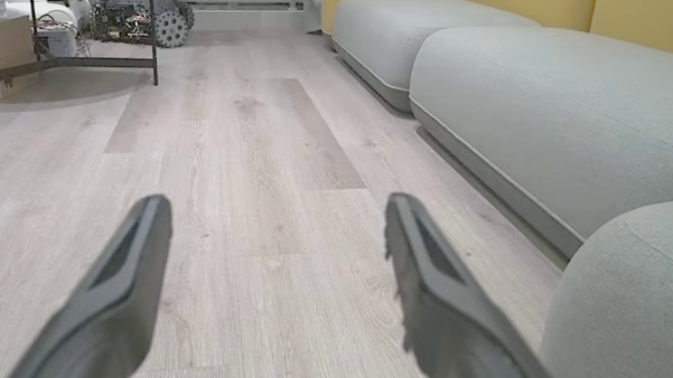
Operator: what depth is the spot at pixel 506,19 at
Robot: 2.02 m.
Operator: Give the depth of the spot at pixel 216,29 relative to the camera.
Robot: 3.72 m.
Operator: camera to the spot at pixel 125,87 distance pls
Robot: 2.28 m.
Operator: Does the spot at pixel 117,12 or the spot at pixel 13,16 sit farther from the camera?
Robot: The spot at pixel 117,12.
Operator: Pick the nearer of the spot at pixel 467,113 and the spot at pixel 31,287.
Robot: The spot at pixel 31,287.
